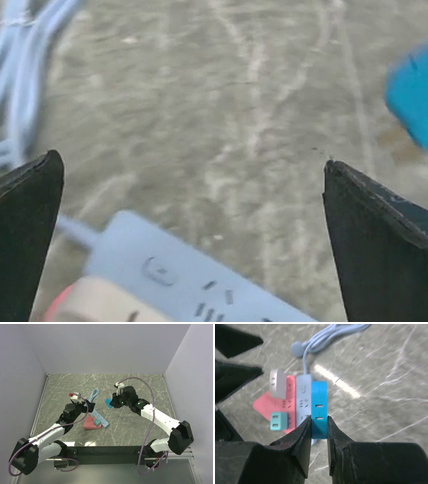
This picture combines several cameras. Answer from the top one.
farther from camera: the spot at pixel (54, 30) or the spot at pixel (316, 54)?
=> The spot at pixel (316, 54)
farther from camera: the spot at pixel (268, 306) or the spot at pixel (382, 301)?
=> The spot at pixel (268, 306)
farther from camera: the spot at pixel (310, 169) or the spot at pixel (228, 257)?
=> The spot at pixel (310, 169)
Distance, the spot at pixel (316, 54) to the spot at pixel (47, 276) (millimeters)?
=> 291 mm
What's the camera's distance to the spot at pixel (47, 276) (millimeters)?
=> 273 mm
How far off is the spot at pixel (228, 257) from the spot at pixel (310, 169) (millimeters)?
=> 102 mm
